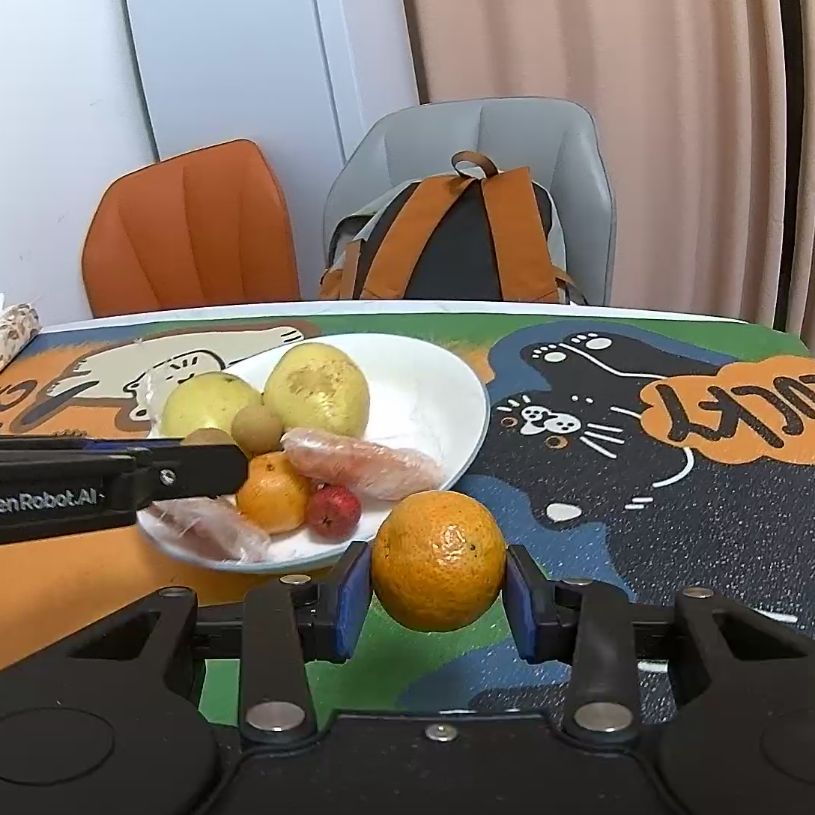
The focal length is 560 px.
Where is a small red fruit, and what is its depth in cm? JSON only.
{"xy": [333, 511], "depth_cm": 25.8}
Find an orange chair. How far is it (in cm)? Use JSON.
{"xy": [193, 234], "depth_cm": 106.2}
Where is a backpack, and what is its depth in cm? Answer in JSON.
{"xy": [463, 242], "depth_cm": 71.2}
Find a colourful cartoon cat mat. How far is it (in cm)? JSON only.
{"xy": [688, 467], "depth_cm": 28.7}
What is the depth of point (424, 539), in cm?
12.6
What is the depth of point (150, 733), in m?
0.049
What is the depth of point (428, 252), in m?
0.720
